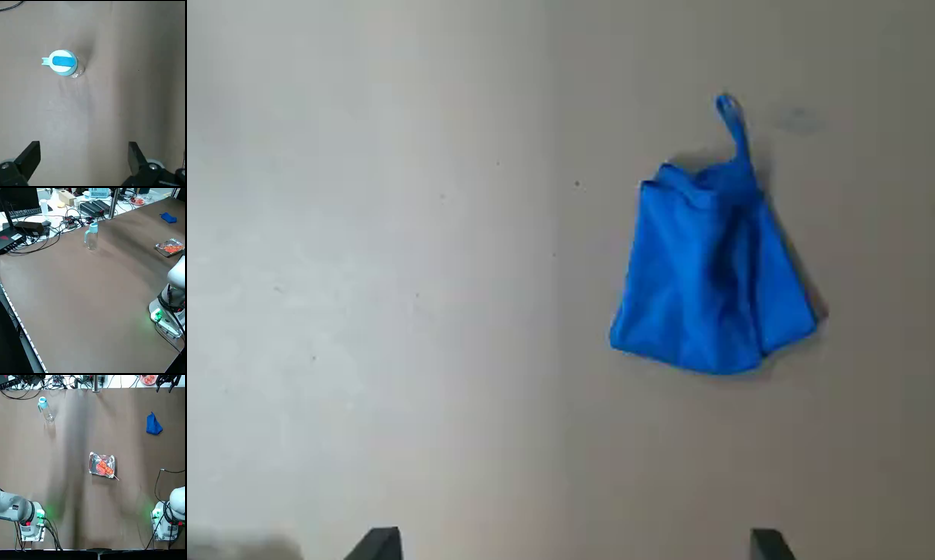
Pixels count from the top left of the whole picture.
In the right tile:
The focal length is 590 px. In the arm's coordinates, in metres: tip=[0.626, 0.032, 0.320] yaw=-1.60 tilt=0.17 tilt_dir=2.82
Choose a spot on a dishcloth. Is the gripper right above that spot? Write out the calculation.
Dishcloth: at (710, 273)
Spot straight below the gripper: (621, 290)
Offset right in the image ≈ 0.065 m
Offset up in the image ≈ 0.016 m
Image right, in the arm's axes = (cos(yaw), sin(yaw)) = (cos(-1.60), sin(-1.60)) = (-0.029, -1.000)
Image up, in the arm's axes = (-sin(yaw), cos(yaw)) = (1.000, -0.029)
Move = offset right * image right + offset up * image up = 0.065 * (-0.029, -1.000) + 0.016 * (1.000, -0.029) = (0.014, -0.065) m
Goal = tip + move = (0.626, 0.032) + (0.014, -0.065) = (0.640, -0.033) m
Distance to move = sqrt(0.014^2 + (-0.065)^2) = 0.066 m
Lined up (within 0.02 m)? 0.066 >= 0.02, so no
